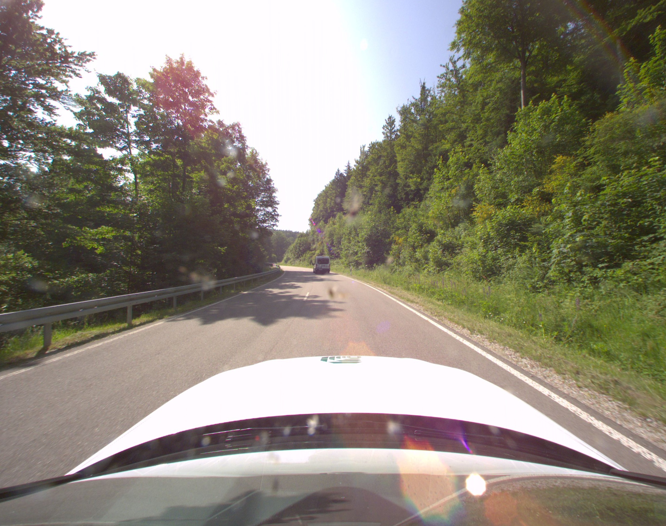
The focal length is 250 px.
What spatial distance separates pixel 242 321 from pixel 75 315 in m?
3.41

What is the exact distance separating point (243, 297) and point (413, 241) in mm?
16342

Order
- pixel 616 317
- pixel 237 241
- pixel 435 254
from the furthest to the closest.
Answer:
pixel 237 241
pixel 435 254
pixel 616 317

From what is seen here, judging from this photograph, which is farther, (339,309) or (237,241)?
(237,241)

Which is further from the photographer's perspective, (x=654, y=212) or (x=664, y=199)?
(x=664, y=199)

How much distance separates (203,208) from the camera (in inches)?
564

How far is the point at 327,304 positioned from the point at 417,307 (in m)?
3.19

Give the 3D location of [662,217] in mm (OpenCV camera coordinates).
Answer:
(8717, -1154, 6690)

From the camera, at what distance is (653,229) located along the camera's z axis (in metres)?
6.91

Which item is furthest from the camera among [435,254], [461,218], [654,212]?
[461,218]

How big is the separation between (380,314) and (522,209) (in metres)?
11.3

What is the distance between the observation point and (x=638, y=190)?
7.68 metres

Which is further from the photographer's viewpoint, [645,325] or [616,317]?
[616,317]

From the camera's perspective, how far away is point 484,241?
1310 cm

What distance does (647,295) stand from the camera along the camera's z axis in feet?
17.8

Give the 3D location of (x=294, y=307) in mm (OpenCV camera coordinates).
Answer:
(-1516, 1580, 8774)

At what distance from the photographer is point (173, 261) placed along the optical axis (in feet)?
42.2

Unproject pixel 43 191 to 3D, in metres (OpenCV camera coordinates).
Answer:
(-14.57, -3.39, 12.33)

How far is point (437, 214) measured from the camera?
21.4 meters

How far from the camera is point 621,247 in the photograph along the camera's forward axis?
278 inches

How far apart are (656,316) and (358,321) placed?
18.1ft

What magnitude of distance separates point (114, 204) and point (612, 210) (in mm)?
28946

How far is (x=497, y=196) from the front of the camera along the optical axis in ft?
57.4
